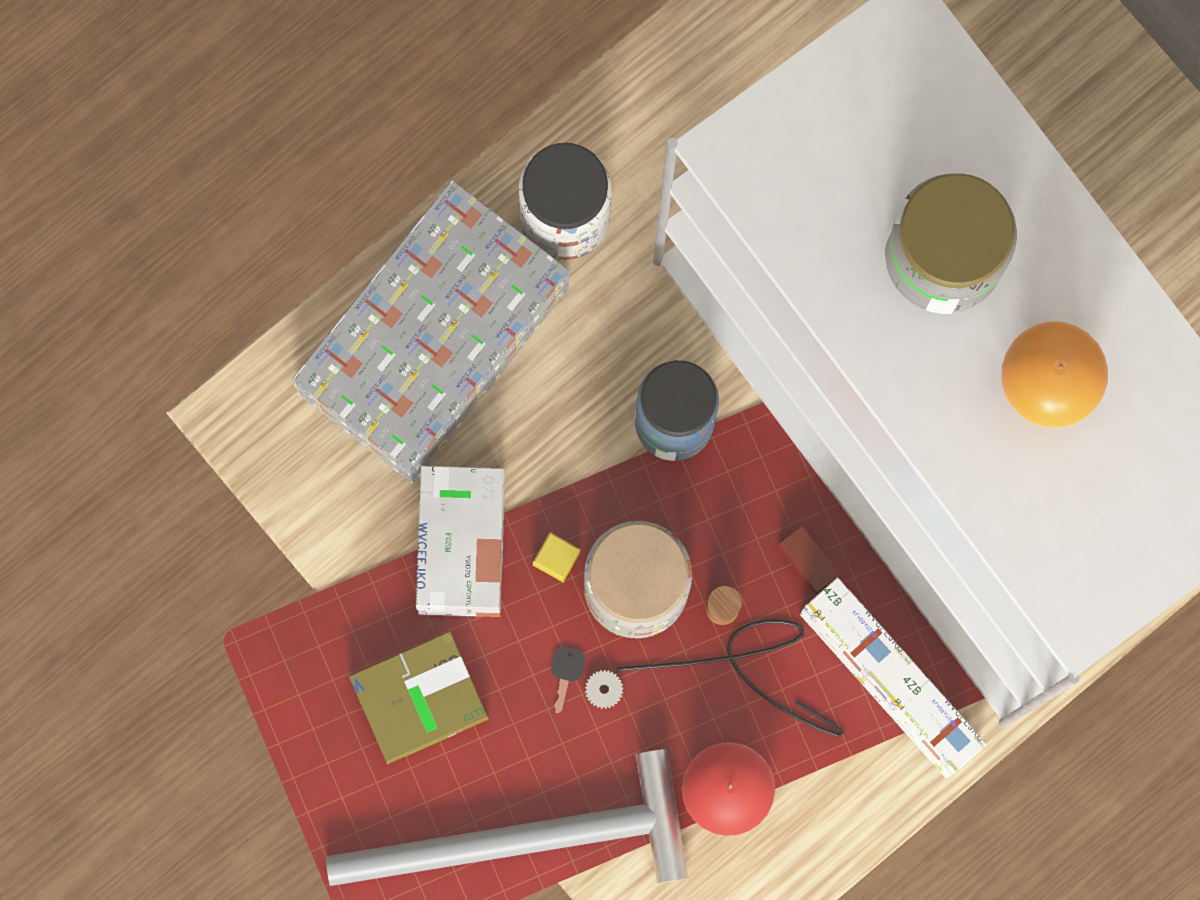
* **measured distance the jar near <950, 243> to the gear near <601, 681> (m):** 0.71
* **viewer distance to the jar near <950, 243> (m):** 3.06
* **the gear near <601, 681> distance from viewpoint (m):** 3.64
